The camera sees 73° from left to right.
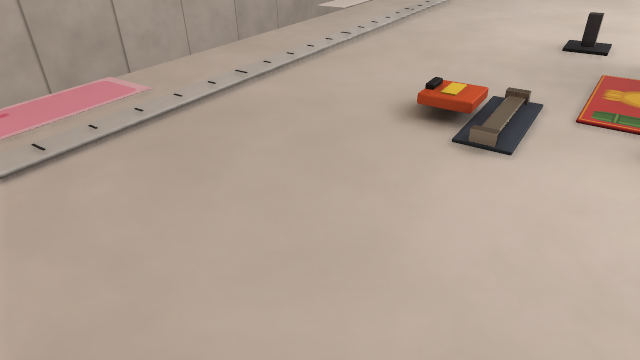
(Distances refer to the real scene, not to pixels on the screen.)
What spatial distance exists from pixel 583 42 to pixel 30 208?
110.2cm

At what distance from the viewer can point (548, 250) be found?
405 millimetres

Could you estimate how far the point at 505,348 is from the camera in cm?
31.5

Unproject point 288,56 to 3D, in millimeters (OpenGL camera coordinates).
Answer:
(-70, 275, -974)

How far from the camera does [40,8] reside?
1.366 meters

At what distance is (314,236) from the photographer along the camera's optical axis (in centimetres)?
43.2

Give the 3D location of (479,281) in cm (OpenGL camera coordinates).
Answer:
(13.6, -8.7, -37.3)

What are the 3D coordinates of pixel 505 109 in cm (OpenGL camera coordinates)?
(28.1, 10.7, -66.1)

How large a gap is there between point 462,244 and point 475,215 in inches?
2.11

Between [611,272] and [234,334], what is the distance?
323mm

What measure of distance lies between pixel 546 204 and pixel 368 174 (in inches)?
7.80

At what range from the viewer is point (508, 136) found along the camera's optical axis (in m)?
0.603

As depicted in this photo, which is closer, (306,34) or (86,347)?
(86,347)

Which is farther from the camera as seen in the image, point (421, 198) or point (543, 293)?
point (421, 198)

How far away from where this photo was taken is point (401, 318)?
1.117 ft

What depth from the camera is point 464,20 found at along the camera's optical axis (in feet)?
4.313

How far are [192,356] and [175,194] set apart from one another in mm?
232

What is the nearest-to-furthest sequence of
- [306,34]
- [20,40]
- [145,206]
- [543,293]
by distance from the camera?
[543,293] → [145,206] → [306,34] → [20,40]

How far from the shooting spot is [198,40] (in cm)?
190.0

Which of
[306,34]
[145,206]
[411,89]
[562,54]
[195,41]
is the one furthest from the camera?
[195,41]

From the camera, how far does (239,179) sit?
0.531 meters

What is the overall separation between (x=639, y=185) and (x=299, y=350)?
43.6cm

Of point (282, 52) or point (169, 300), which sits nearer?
point (169, 300)
